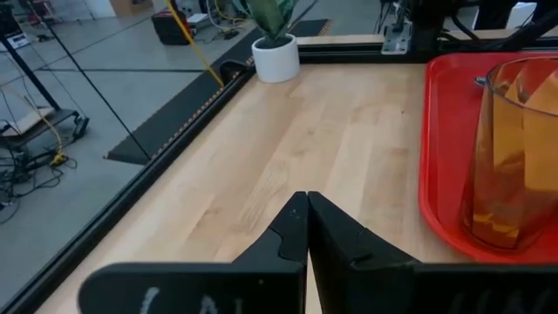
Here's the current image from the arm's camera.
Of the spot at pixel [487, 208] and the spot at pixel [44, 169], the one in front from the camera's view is the spot at pixel [487, 208].
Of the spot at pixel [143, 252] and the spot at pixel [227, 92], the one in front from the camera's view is the spot at pixel [143, 252].
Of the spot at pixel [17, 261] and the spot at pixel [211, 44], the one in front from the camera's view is the spot at pixel [17, 261].
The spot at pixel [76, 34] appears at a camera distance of 16.3 feet.
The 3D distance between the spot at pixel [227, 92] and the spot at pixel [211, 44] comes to 10.7 feet.
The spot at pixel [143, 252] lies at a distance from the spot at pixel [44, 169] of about 7.7 feet.
